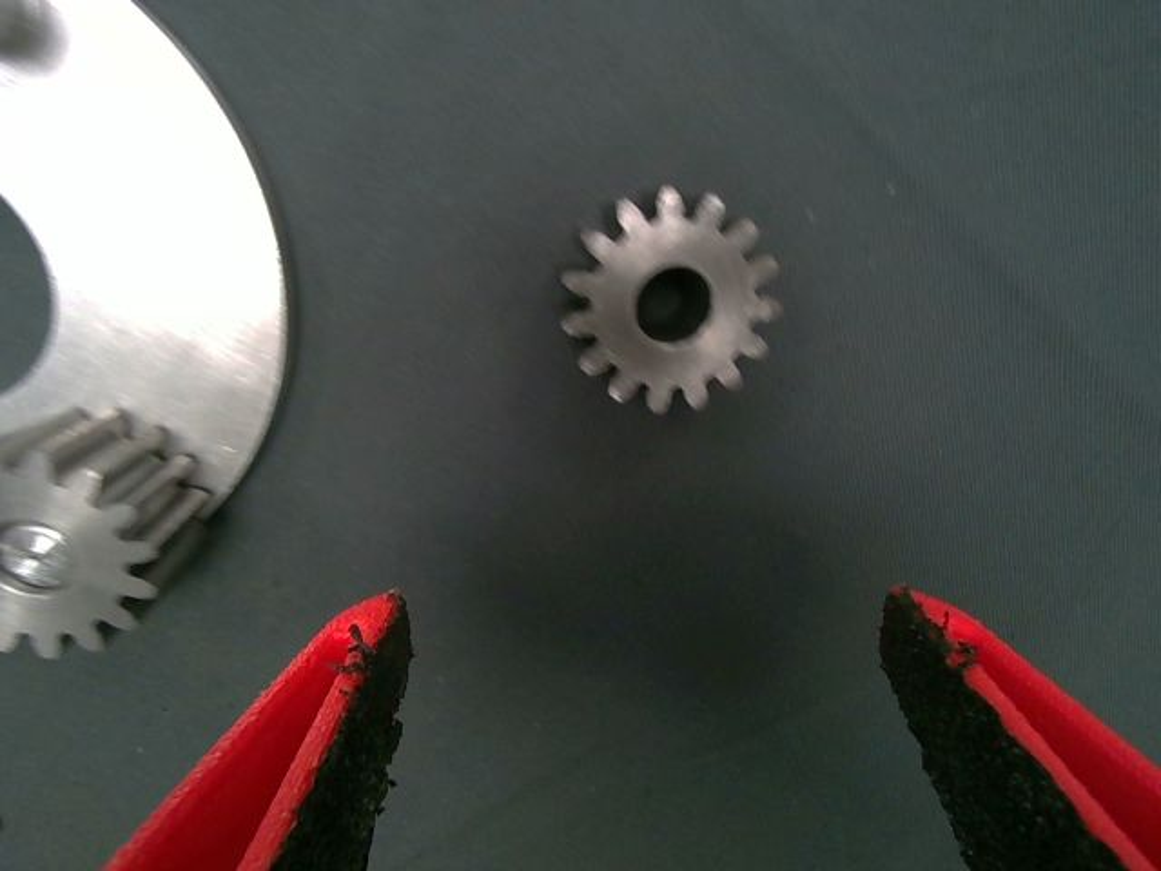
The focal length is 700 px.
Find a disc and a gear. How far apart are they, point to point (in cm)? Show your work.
Disc: pixel (173, 329), depth ≈ 14.0 cm
Gear: pixel (73, 545), depth ≈ 12.4 cm
Difference in the image plane ≈ 4.2 cm
Depth difference = 14.0 − 12.4 = 1.6 cm
Distance = √(difference in the image plane² + depth difference²) = √(4.2² + 1.6²) = 4.5 cm
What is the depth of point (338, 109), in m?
0.137
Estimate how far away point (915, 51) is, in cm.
14.5
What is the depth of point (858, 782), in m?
0.209
